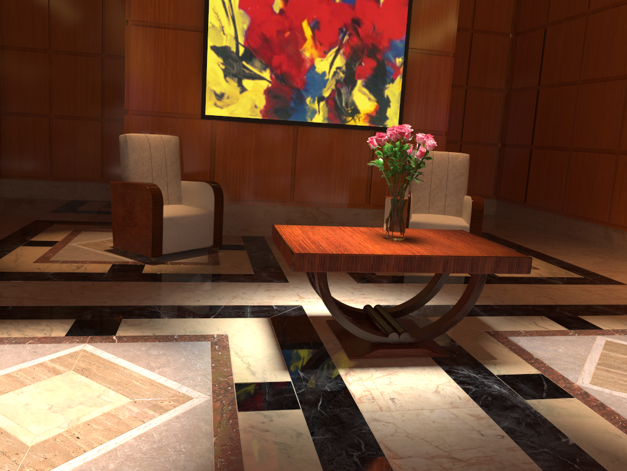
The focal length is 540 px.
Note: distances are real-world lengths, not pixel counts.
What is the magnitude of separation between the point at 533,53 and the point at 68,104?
20.5 feet

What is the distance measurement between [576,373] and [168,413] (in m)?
1.89

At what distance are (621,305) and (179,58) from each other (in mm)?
4181

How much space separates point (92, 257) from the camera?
4206 mm

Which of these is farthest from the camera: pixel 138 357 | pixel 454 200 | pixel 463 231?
pixel 454 200

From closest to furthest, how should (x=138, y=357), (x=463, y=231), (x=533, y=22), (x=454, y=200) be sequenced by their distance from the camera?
(x=138, y=357) → (x=463, y=231) → (x=454, y=200) → (x=533, y=22)

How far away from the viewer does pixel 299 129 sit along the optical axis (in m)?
5.37

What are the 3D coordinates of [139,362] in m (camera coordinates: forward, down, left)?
(2.41, 0.66, 0.77)

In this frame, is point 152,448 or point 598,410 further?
point 598,410

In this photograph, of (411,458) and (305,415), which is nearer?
(411,458)

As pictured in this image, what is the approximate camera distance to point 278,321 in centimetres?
306

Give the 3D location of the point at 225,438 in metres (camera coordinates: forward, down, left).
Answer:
(1.87, 0.77, 0.30)

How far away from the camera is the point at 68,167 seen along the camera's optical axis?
23.1 feet

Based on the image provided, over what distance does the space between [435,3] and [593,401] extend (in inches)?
168

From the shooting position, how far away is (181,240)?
14.2ft

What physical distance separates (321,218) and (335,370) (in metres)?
3.20

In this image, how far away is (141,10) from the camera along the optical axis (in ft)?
16.1

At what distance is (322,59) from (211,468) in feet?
13.9

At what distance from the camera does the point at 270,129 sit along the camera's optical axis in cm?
532

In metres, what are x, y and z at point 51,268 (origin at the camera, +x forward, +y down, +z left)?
(3.83, 0.39, 1.85)

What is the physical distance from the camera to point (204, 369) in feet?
7.83

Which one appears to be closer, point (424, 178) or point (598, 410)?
point (598, 410)

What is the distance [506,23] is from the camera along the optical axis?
792 centimetres
